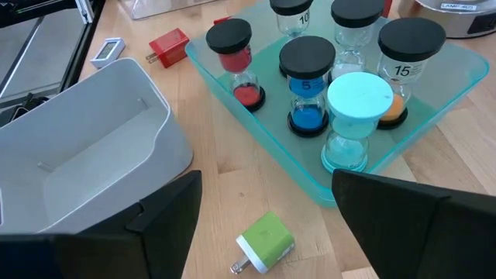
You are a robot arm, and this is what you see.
To be level with the pale tray at (x=86, y=147), the gripper must still advance 21.6 cm.
In the end effector's frame, the green block at (x=265, y=242)'s up/down displacement from the approach line is 9.1 cm down.
Depth-wise, along the approach, the green block at (x=265, y=242) lies in front of the fingers by 6.2 cm.
